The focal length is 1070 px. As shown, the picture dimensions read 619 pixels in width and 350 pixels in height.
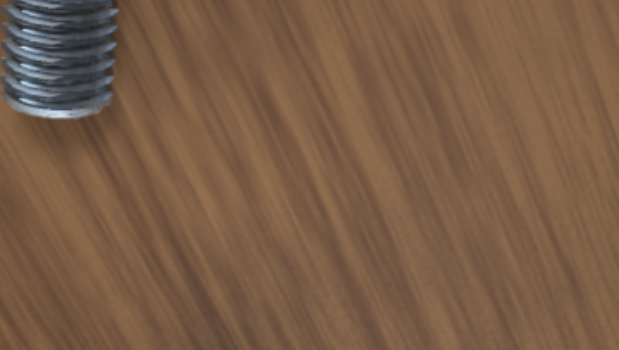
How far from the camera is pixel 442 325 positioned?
22.8cm

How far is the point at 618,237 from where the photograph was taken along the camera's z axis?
21.7 centimetres

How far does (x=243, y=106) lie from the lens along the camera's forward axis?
0.21 metres

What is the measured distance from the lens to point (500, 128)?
0.682 feet

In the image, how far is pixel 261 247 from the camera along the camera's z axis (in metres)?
0.22

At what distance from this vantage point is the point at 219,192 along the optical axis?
0.711 feet

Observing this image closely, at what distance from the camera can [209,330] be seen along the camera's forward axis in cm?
23.1
